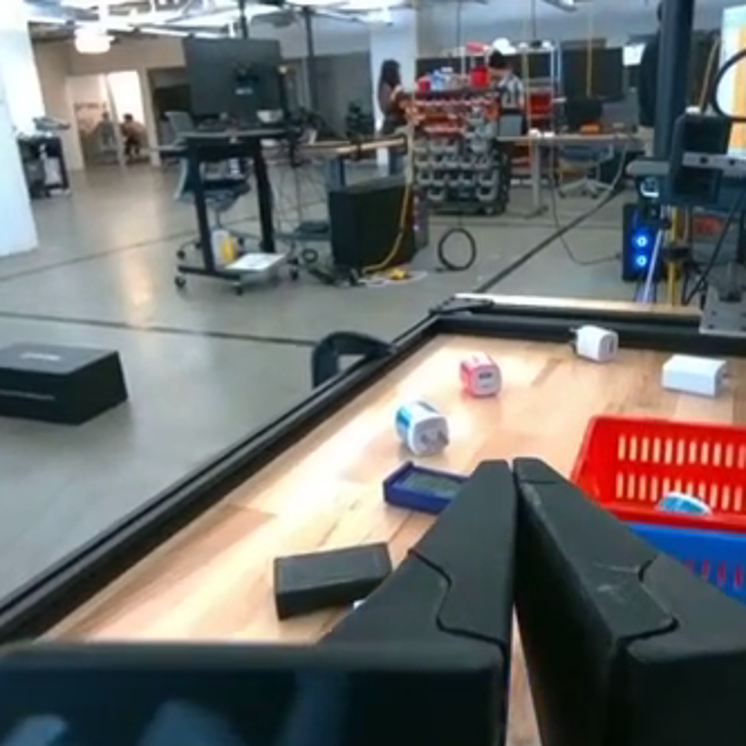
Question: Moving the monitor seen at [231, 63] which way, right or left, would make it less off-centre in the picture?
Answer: right

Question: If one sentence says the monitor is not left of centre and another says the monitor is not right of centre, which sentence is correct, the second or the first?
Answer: the second

